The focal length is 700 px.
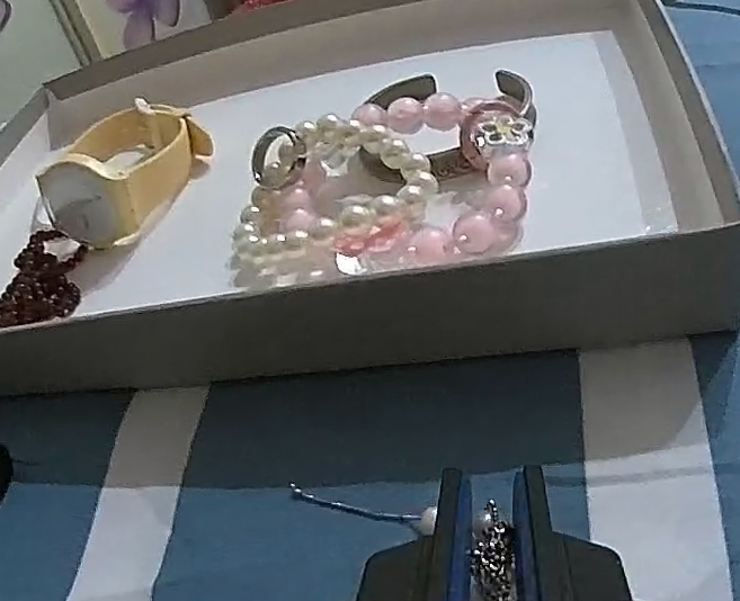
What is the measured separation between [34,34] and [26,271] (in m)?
1.320

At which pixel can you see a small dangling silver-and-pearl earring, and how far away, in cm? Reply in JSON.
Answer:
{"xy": [491, 559], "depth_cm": 11.6}

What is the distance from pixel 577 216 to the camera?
19.2 cm

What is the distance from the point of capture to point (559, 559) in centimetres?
8.8

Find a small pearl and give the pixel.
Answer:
(430, 521)

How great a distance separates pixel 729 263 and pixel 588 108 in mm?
113

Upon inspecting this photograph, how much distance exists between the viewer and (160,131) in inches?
11.18

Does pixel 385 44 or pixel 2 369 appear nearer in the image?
pixel 2 369

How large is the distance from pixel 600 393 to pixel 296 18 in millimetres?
243

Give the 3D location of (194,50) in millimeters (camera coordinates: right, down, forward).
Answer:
(-93, -125, 331)

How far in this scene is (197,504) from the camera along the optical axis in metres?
0.164

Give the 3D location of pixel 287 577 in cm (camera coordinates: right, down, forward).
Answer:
(-2.0, 6.0, 14.3)

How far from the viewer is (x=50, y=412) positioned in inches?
8.15

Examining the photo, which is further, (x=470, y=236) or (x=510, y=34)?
(x=510, y=34)

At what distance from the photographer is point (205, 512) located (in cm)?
16.2

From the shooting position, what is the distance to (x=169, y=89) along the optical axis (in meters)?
0.338

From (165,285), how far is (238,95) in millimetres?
131

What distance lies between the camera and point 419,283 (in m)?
0.149

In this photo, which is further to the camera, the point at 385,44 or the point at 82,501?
the point at 385,44
